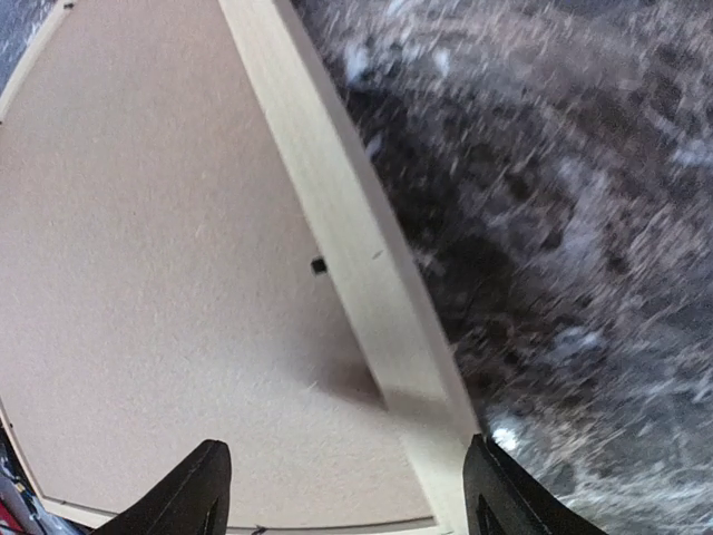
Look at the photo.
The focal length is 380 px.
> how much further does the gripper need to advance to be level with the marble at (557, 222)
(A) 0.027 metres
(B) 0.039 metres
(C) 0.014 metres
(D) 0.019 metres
B
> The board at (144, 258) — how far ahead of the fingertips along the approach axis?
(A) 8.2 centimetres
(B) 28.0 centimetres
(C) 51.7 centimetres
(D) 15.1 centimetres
A
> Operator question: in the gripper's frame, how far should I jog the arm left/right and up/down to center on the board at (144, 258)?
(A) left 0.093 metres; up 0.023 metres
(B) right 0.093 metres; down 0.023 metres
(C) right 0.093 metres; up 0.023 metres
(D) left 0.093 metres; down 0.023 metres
A
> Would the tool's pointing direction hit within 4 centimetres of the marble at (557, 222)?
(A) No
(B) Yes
A
